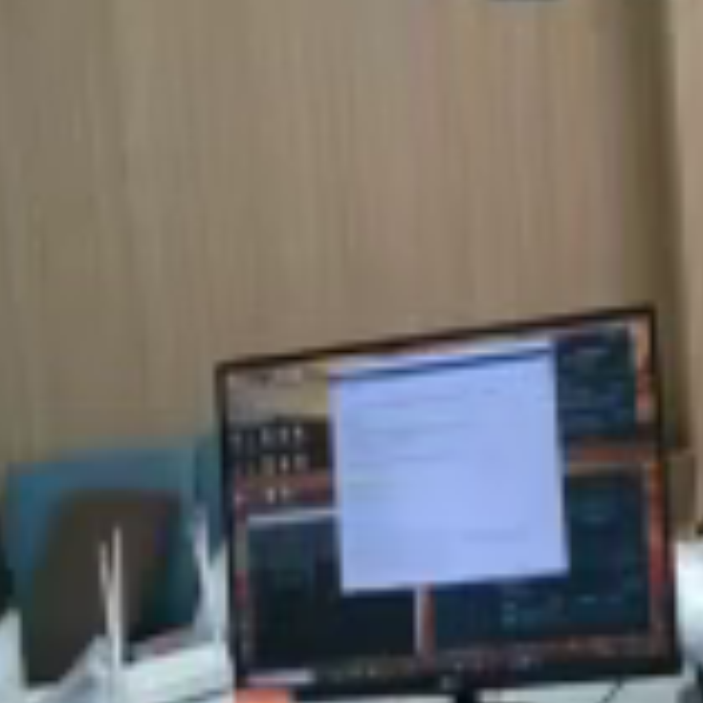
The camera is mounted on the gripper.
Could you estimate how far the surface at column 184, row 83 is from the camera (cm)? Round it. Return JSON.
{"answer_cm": 276}

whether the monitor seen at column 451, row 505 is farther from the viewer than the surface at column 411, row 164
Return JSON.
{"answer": false}

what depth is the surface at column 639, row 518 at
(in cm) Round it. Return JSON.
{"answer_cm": 103}

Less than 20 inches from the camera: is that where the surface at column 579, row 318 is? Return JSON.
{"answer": false}

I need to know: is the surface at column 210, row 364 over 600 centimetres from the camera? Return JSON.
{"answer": false}

